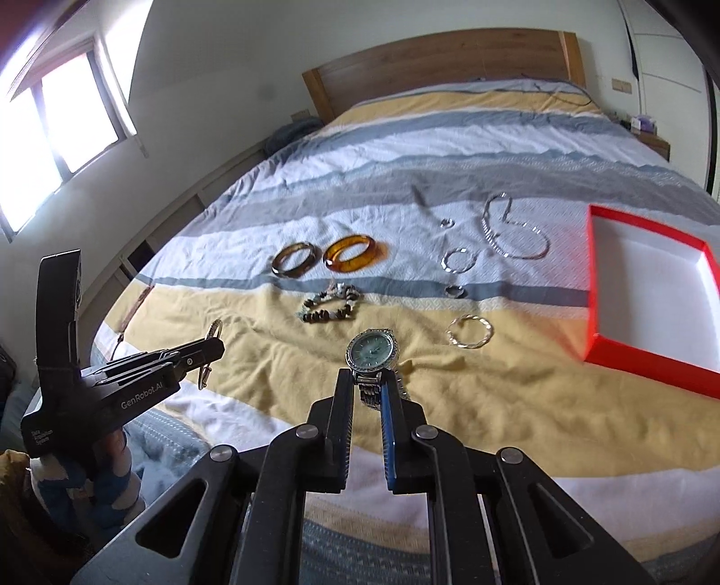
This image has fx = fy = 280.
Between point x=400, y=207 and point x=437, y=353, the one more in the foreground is point x=437, y=353.
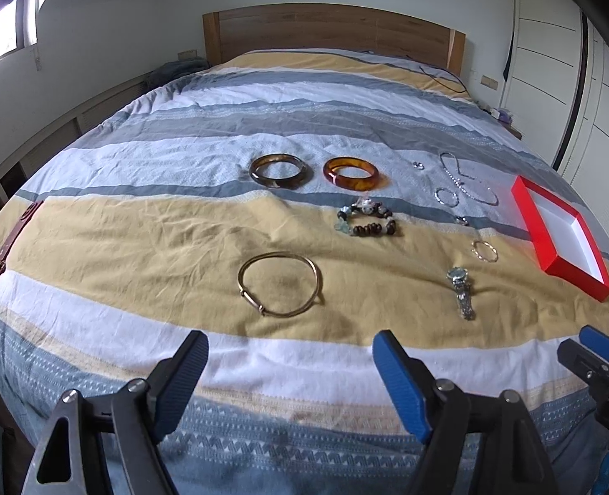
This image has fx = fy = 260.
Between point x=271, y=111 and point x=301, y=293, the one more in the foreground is point x=301, y=293.
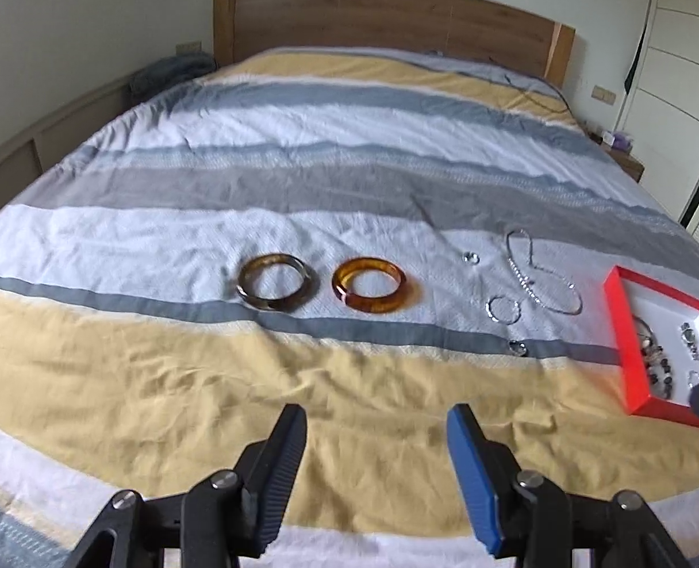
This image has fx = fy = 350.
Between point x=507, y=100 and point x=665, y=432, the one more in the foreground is point x=665, y=432.
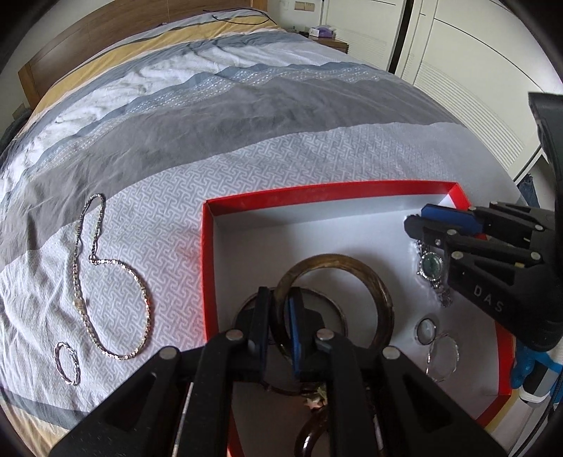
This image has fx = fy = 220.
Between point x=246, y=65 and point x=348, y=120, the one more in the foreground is point x=348, y=120.
